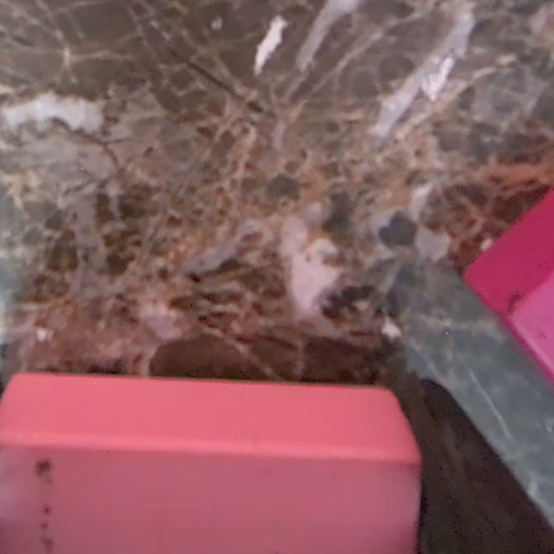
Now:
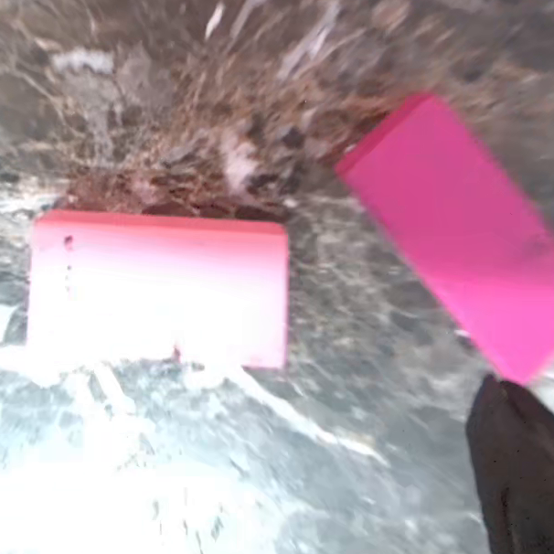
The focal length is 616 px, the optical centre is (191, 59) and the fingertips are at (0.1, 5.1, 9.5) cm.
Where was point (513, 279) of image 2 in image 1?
out of view
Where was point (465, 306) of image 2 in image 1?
out of view
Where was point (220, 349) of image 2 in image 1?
out of view
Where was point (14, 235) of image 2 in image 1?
out of view
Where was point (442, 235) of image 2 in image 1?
out of view
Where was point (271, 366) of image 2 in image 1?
out of view
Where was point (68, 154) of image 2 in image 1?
[33, 264]
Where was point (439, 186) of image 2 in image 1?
out of view
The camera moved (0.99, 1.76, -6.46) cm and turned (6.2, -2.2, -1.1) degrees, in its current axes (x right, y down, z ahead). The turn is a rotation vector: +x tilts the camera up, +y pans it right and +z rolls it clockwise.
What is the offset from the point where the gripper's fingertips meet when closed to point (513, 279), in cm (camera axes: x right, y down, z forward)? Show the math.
In image 1: out of view, so can't triangulate
Depth ≈ 14.1 cm
Right of the camera ≈ 7.4 cm
Down from the camera ≈ 4.7 cm
Offset = (right, down, depth) − fingertips = (7.4, 4.7, 14.1) − (0.1, 5.1, 9.5) = (7.3, -0.4, 4.6) cm
Between the fingers? no
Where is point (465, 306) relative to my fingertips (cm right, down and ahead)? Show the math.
In image 1: out of view, so can't triangulate
Depth ≈ 14.1 cm
Right of the camera ≈ 6.3 cm
Down from the camera ≈ 5.3 cm
Offset = (right, down, depth) − fingertips = (6.3, 5.3, 14.1) − (0.1, 5.1, 9.5) = (6.2, 0.2, 4.6) cm
Between the fingers? no
